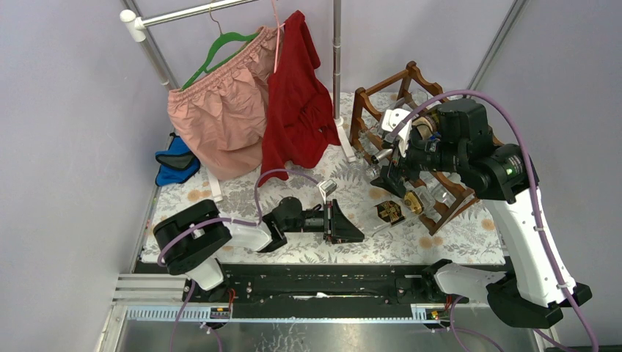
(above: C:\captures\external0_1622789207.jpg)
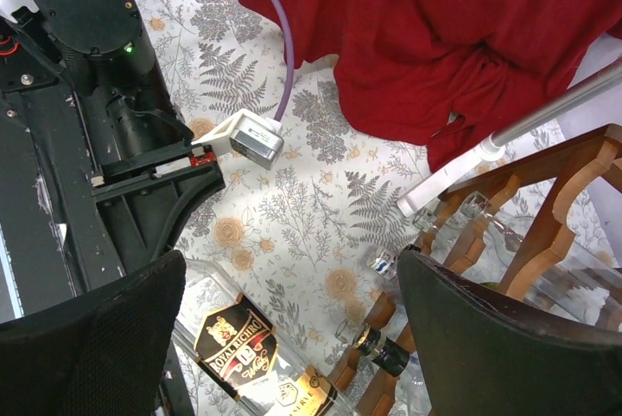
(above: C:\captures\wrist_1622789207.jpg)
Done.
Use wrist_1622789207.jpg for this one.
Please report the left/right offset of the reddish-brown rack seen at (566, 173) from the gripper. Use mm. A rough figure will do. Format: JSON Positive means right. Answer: {"right_mm": 249}
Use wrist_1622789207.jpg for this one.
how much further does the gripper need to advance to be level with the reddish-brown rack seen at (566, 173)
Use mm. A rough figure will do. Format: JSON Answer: {"estimate_mm": 163}
